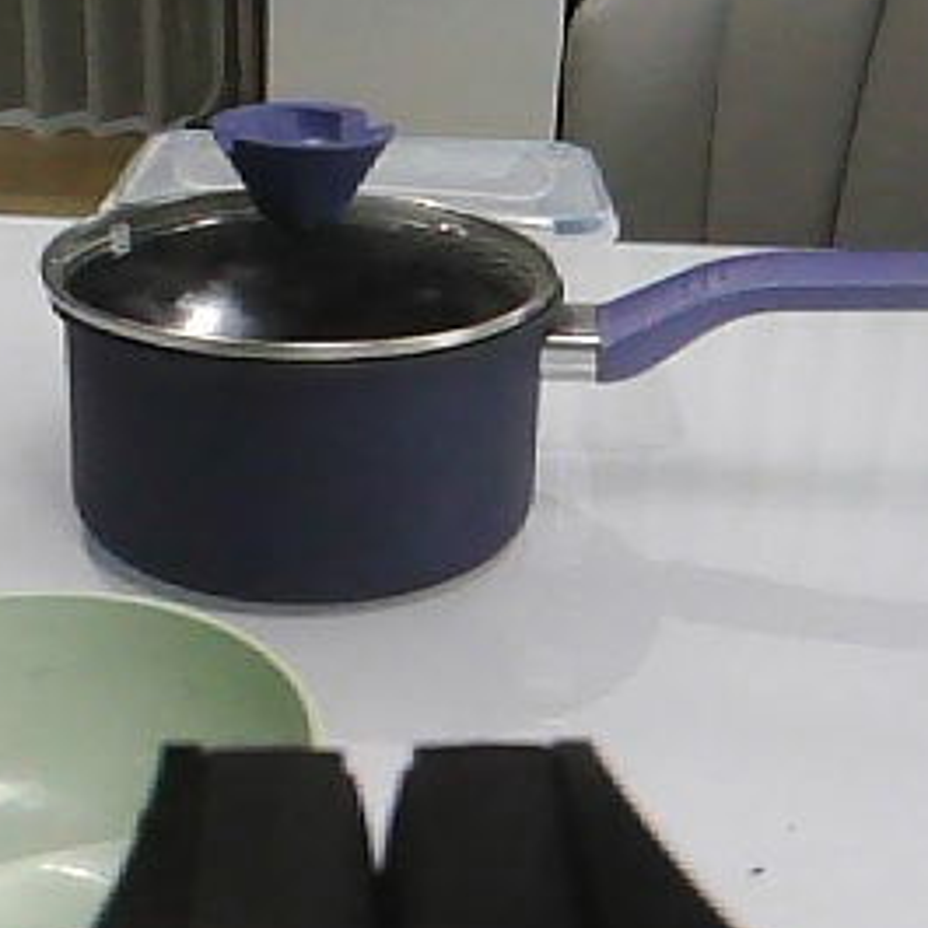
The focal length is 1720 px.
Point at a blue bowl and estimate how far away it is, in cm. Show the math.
Position in the image: (299, 152)
Opposite edges: (230, 110), (355, 188)
Apparent size = sqrt((355 - 230)**2 + (188 - 110)**2) = 147 px
Real size ~ 5.1 cm
Distance = focal length * real size / apparent size = 1720 * 5.1 / 147 = 59.7 cm
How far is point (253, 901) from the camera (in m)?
0.10
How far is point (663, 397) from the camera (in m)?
0.72
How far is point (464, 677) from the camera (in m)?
0.51
